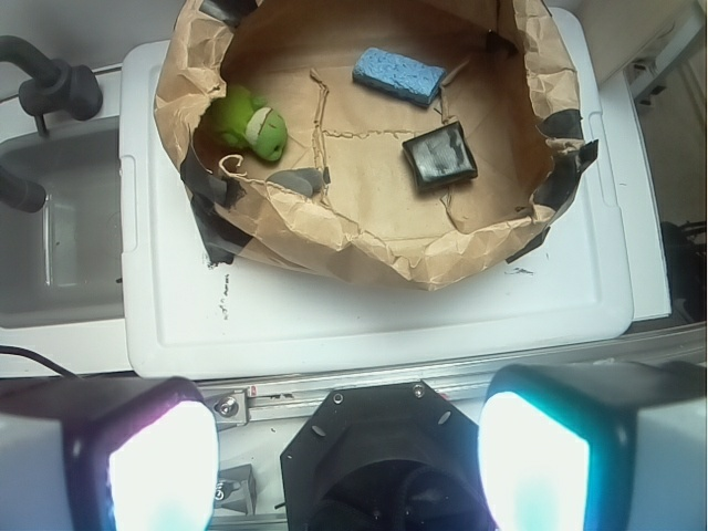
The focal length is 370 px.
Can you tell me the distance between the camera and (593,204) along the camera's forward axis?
286mm

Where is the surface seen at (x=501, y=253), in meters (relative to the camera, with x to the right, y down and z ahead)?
(0.084, -0.009, 0.183)

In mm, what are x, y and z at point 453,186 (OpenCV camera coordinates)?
(93, -68, 290)

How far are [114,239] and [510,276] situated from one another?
1.075ft

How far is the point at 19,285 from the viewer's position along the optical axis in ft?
0.995

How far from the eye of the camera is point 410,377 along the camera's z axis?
0.277m

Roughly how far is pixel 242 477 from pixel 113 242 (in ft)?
0.716

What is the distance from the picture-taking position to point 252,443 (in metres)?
0.275

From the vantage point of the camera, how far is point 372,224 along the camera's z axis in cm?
29.3

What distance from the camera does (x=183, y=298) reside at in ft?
0.939

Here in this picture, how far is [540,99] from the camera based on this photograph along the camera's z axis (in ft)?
0.648

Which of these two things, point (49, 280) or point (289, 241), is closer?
point (289, 241)

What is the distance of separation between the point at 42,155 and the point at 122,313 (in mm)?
172

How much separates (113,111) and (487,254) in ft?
1.114

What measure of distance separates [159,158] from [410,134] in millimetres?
210

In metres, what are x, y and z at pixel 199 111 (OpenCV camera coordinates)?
(-0.073, -0.085, 0.189)

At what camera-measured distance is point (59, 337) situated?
293 millimetres

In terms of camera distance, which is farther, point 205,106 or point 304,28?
point 304,28

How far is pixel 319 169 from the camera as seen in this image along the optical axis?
0.953 ft

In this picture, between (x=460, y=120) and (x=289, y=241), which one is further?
(x=460, y=120)

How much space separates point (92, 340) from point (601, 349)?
1.352 ft
